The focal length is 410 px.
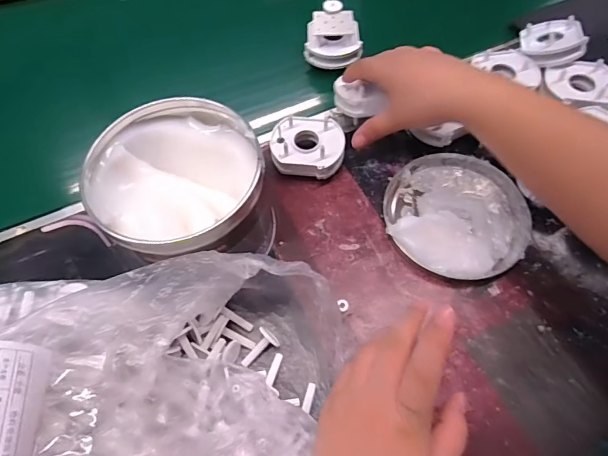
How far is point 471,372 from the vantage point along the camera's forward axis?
0.322 meters

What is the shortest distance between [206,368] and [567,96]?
429 mm

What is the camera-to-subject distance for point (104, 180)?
316 millimetres

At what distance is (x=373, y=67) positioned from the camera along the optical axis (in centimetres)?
37.7

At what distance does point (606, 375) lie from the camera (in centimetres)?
31.7

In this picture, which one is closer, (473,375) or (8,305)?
(8,305)

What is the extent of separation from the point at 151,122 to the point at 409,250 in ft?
0.785

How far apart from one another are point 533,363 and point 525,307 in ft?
0.150

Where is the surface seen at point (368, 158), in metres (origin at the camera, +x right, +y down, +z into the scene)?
(0.066, -0.071, 0.422)

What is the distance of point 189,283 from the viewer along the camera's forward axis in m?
0.261

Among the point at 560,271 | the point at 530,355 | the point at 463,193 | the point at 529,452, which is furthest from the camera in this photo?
the point at 463,193

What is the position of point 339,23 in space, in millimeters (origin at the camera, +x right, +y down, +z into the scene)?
(40, -228, 461)

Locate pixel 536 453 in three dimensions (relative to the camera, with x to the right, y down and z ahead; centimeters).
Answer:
(16.6, 16.2, 29.3)

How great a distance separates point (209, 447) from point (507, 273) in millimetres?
274

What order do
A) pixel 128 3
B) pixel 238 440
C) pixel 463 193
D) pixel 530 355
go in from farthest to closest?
pixel 128 3 > pixel 463 193 > pixel 530 355 > pixel 238 440

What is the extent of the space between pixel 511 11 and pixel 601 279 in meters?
0.659

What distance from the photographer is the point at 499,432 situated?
0.985 ft

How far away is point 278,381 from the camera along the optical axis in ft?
1.061

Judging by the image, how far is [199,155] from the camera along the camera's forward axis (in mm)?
346

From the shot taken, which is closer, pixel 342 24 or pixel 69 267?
pixel 69 267

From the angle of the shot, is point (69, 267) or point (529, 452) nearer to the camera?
point (529, 452)

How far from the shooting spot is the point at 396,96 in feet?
1.162

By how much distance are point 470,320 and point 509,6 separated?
0.729 metres
